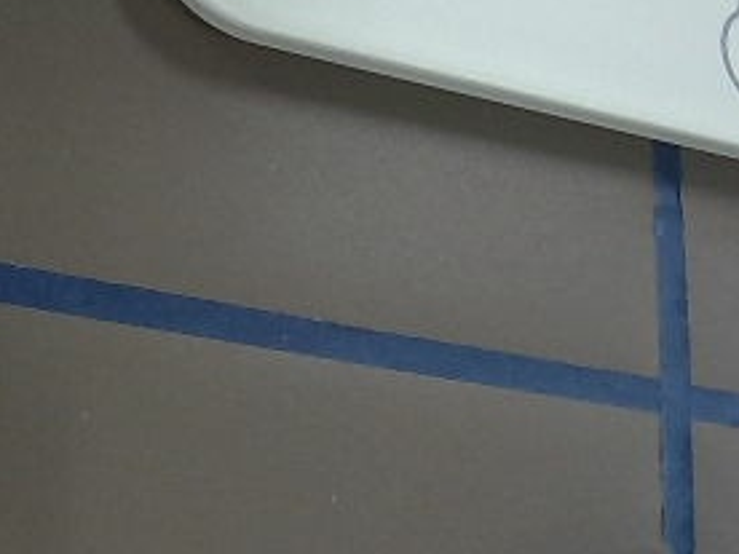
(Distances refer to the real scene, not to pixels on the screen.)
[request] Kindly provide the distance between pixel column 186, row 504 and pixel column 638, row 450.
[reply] 13 centimeters
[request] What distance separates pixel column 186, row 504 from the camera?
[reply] 29 centimeters
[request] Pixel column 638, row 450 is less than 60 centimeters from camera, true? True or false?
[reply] true
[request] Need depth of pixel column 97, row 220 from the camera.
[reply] 30 centimeters
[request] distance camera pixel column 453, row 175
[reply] 34 centimeters
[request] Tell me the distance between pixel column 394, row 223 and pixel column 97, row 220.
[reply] 8 centimeters
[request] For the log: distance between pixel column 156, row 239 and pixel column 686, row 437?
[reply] 16 centimeters
